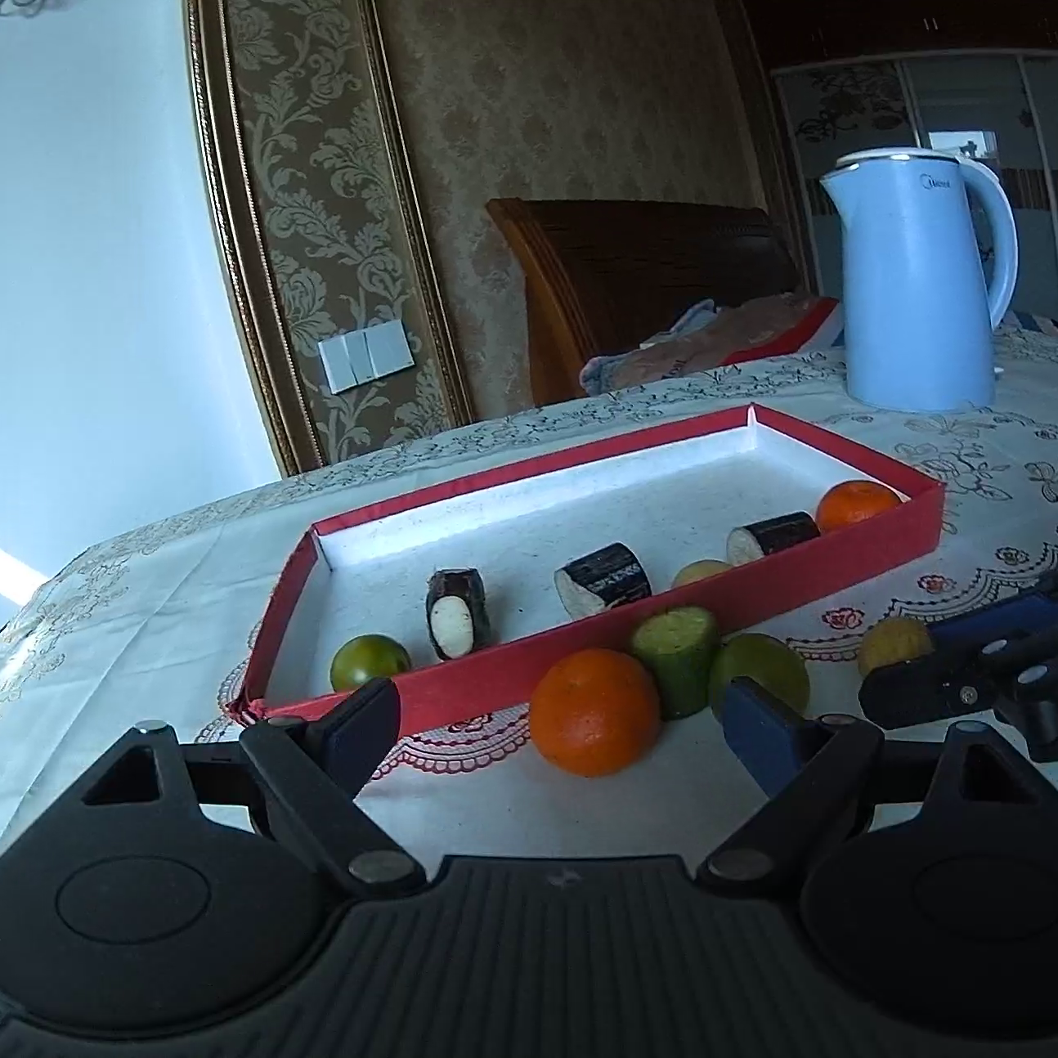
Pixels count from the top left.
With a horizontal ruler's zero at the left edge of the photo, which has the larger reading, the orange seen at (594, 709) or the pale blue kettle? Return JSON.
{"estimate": "the pale blue kettle"}

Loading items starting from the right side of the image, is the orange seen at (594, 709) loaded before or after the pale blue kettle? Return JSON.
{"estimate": "after"}

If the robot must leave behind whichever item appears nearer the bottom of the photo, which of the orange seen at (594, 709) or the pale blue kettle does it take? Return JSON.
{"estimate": "the pale blue kettle"}

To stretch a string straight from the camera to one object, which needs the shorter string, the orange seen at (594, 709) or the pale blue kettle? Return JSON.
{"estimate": "the orange"}

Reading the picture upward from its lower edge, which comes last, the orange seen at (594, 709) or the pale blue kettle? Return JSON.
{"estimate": "the pale blue kettle"}

